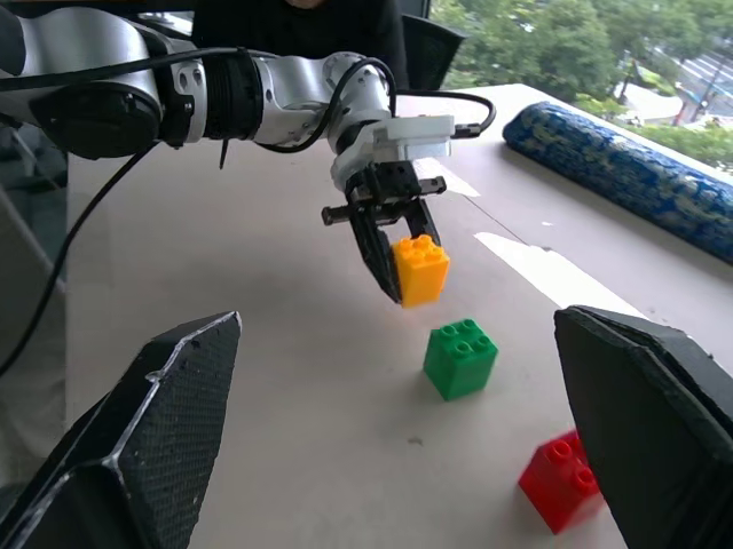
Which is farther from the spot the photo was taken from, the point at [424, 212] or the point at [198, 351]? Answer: The point at [424, 212]
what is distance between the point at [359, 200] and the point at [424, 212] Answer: 52 mm
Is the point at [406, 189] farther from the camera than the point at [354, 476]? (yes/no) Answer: Yes
